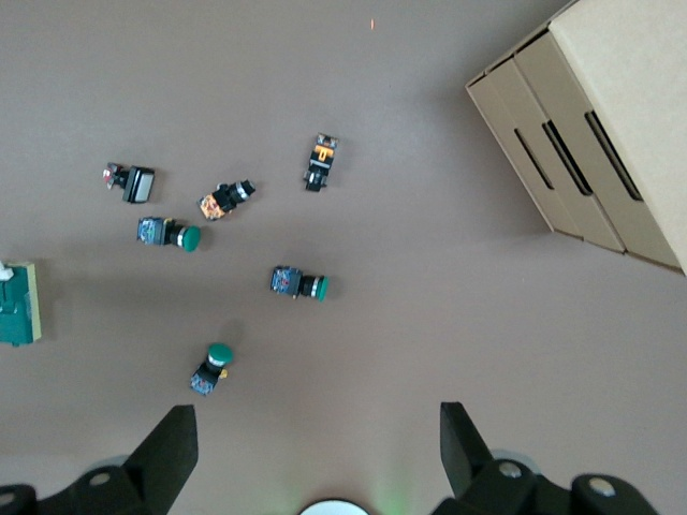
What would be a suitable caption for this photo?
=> A robot gripper hovers over a grey surface scattered with small dark parts, near a beige panelled box.
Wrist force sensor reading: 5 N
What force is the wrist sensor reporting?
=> The wrist sensor is reporting a force of 5 N.
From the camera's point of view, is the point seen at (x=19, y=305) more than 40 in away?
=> nope
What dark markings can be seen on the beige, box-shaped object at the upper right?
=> It has long, dark, slot-like strips running along its panelled side.
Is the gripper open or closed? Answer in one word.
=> Open
